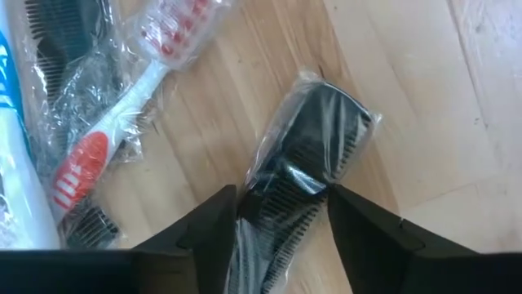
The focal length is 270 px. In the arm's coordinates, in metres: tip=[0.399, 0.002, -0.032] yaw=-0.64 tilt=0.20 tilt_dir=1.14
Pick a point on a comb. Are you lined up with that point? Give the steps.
Comb: pixel (312, 152)
Going straight down, the gripper lands at: (287, 195)
Offset right in the picture ≈ 0.007 m
Offset up in the picture ≈ 0.023 m
Picture right, in the arm's axes = (cos(yaw), sin(yaw)) = (cos(-0.64), sin(-0.64)) = (0.802, -0.597)
Picture up, in the arm's axes = (-sin(yaw), cos(yaw)) = (0.597, 0.802)
Move = offset right × picture right + offset up × picture up = 0.007 × (0.802, -0.597) + 0.023 × (0.597, 0.802) = (0.019, 0.014) m
New position = tip + move = (0.399, 0.002) + (0.019, 0.014) = (0.418, 0.016) m
Distance to move = √(0.019² + 0.014²) = 0.024 m
Lined up (within 0.02 m)? 0.024 ≥ 0.02, so no
